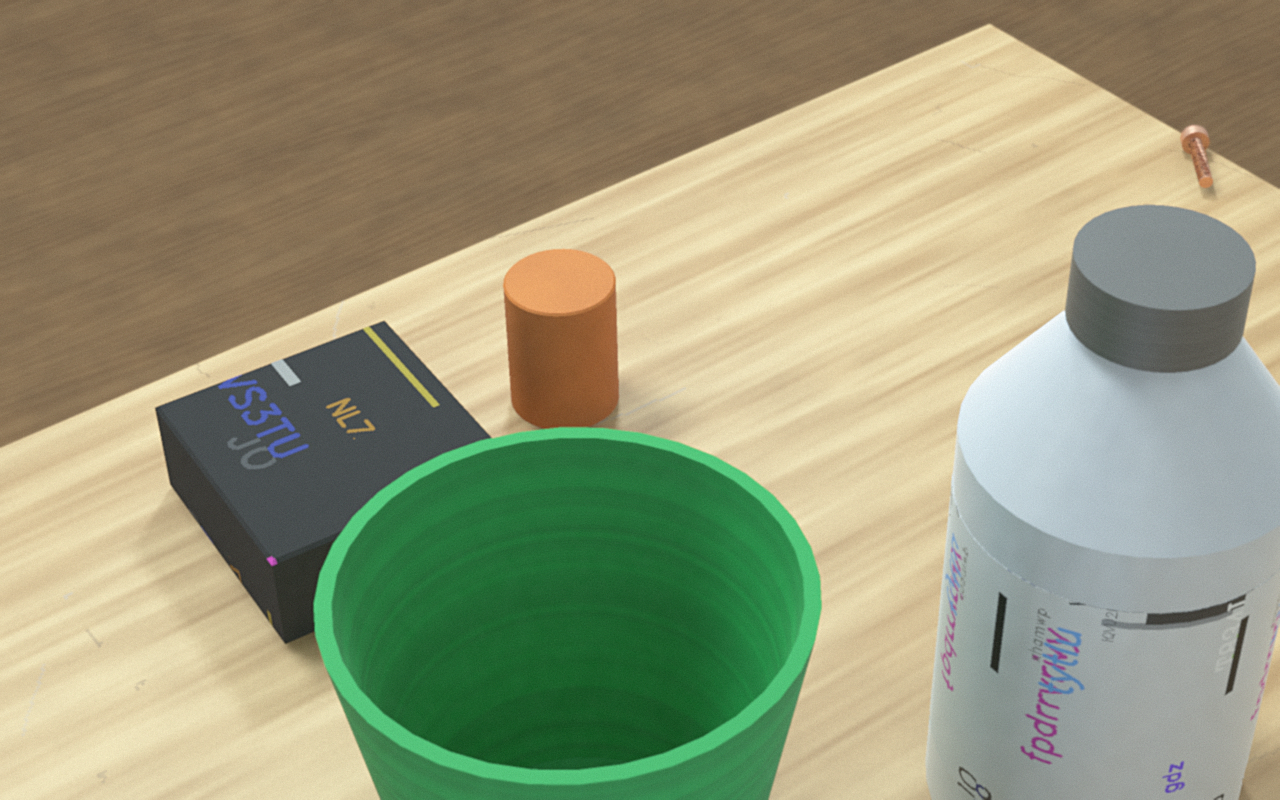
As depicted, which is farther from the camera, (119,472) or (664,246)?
(664,246)

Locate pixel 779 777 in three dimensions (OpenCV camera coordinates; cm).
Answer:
(2.8, 7.7, 45.6)

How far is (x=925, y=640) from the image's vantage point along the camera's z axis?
48.5 centimetres

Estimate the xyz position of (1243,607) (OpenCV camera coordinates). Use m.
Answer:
(0.104, 0.036, 0.387)

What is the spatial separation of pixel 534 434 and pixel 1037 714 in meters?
0.106

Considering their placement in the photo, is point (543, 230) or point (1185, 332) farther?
point (543, 230)

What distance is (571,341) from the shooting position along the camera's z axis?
1.718 ft

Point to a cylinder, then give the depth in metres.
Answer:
(562,338), 0.523 metres

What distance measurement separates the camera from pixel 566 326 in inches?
20.49

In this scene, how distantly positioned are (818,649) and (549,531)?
8.4 cm

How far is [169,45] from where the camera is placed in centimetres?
249.8

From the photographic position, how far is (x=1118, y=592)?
38.0cm

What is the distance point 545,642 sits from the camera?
441 millimetres

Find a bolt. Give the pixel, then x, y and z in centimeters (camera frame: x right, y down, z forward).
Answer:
(1197, 149), at (15.5, -7.0, 62.2)

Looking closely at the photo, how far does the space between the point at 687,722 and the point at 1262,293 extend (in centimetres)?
22.5

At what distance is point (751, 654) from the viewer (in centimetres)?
41.7

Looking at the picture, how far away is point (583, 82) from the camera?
7.948ft

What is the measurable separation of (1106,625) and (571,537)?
104 mm

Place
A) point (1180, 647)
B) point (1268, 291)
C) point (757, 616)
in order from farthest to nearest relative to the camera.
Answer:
point (1268, 291) → point (757, 616) → point (1180, 647)
